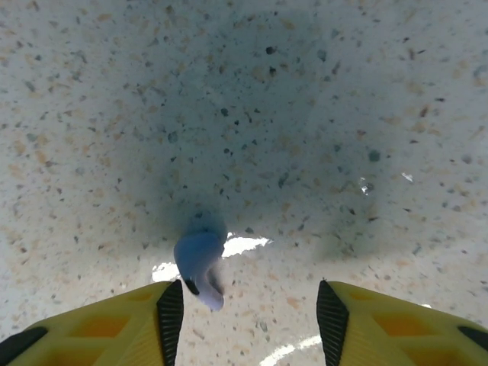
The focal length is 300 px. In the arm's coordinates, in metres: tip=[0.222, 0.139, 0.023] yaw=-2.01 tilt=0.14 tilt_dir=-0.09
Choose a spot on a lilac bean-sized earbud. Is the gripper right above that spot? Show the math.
Lilac bean-sized earbud: at (199, 252)
Where the gripper would land: (251, 269)
Offset right in the picture ≈ -0.017 m
Offset up in the picture ≈ 0.012 m
Picture right, in the arm's axes = (cos(yaw), sin(yaw)) = (cos(-2.01), sin(-2.01)) = (-0.425, -0.905)
Picture up, in the arm's axes = (-sin(yaw), cos(yaw)) = (0.905, -0.425)
Move = offset right × picture right + offset up × picture up = -0.017 × (-0.425, -0.905) + 0.012 × (0.905, -0.425) = (0.018, 0.010) m
Target = tip + move = (0.222, 0.139) + (0.018, 0.010) = (0.240, 0.149) m
Length of the move = √(0.018² + 0.010²) = 0.021 m
Lined up (within 0.02 m)? 0.021 ≥ 0.02, so no
